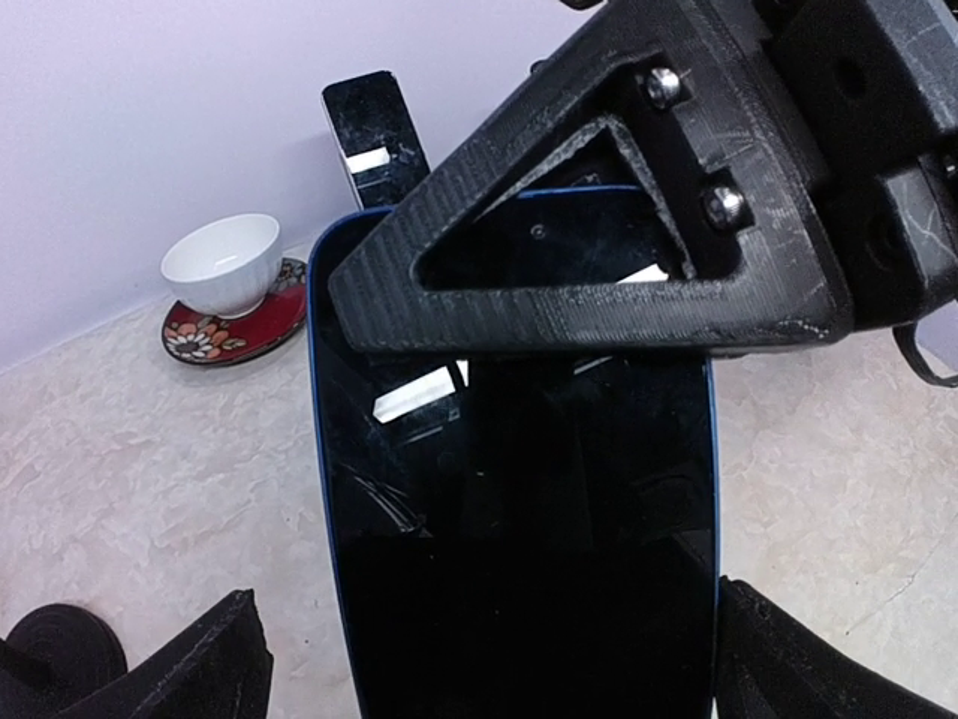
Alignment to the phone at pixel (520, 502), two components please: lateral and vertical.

Right: 0.2 inches; up: 1.0 inches

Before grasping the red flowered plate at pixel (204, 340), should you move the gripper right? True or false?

False

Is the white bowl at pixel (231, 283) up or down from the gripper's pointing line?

Down

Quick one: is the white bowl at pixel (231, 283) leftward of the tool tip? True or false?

True

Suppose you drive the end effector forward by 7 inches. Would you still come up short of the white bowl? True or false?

True

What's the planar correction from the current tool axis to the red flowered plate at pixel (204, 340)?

Left: 9.8 inches; down: 3.5 inches

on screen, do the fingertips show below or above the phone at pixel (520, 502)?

Below

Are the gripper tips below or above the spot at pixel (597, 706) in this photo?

Above

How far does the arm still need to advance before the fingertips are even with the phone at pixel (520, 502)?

0.3 inches

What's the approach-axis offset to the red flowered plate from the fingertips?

13.3 inches

